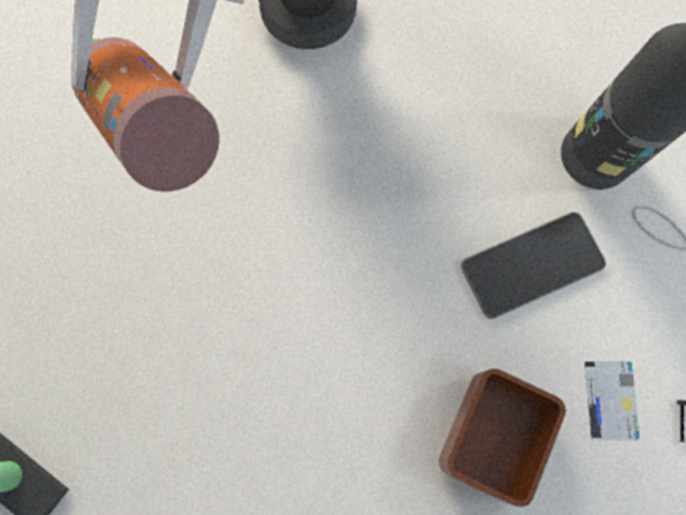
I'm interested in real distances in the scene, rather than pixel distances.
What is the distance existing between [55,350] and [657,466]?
0.674 meters

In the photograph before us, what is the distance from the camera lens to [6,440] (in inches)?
32.05

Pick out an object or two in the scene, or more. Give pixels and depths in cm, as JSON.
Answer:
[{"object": "phone", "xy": [532, 264], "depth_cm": 88.7}, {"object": "bottle", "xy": [147, 116], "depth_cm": 43.4}, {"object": "bin", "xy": [502, 437], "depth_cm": 84.8}]

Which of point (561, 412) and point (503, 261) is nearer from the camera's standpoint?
point (561, 412)

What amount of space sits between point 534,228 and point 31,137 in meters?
0.606

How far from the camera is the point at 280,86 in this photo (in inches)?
36.62

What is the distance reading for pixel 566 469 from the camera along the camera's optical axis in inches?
33.32

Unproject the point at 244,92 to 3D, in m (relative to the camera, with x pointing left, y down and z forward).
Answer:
(0.120, -0.202, 0.926)

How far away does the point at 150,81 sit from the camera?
0.454 m

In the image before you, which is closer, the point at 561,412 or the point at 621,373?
the point at 561,412

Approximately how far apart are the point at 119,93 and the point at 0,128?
1.732 feet

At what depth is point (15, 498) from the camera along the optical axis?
79.8cm

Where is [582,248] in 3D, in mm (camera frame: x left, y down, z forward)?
(-277, -10, 894)

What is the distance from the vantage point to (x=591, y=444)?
85.3 centimetres

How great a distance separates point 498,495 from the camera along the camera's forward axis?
2.571ft

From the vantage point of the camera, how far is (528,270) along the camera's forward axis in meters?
0.885

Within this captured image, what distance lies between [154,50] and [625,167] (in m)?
0.571
